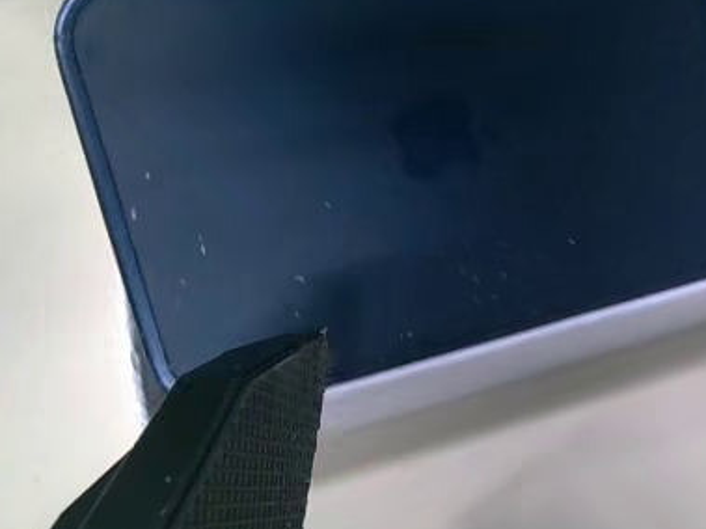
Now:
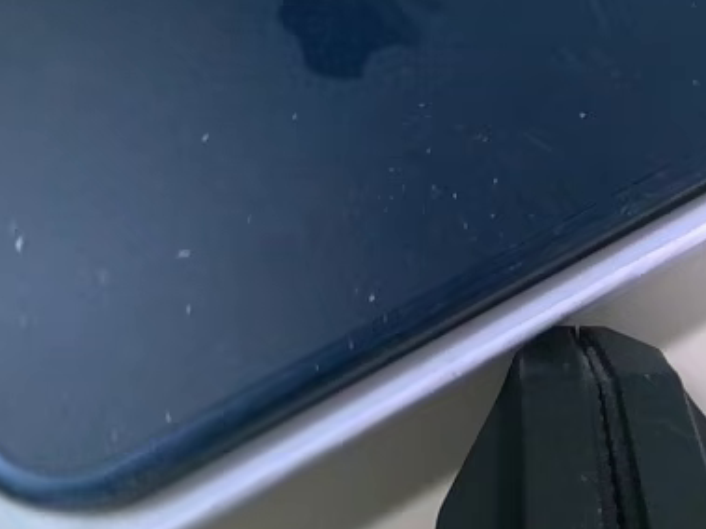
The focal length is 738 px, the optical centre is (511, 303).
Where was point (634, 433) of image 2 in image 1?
on the gripper
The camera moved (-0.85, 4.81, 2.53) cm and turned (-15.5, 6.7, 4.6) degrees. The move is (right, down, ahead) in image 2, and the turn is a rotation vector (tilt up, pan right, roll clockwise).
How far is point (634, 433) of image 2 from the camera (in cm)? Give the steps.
Same point in image 1: it moves with the camera, so can't triangulate
Depth by eye: about 6.9 cm
